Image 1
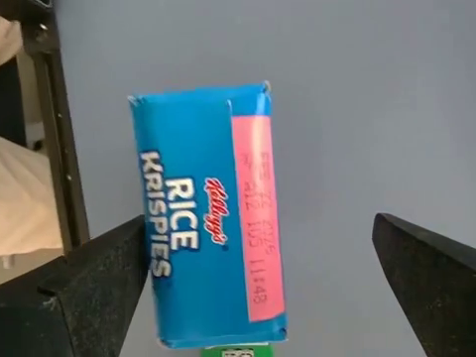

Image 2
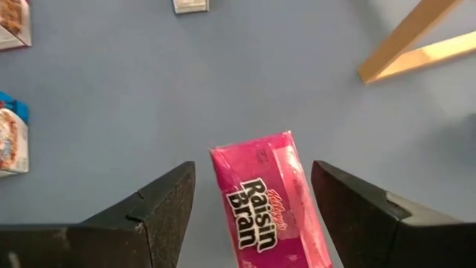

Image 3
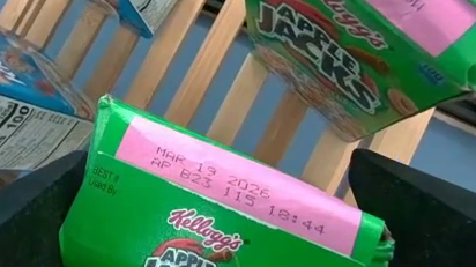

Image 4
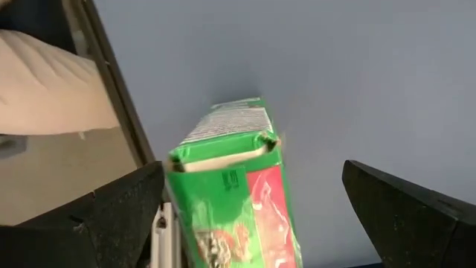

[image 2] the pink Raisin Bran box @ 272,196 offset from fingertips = 0.7 centimeters to the right, 1.3 centimeters down, 0.0 centimeters forward
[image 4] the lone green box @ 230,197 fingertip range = 3.1 centimeters
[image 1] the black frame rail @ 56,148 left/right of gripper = Left
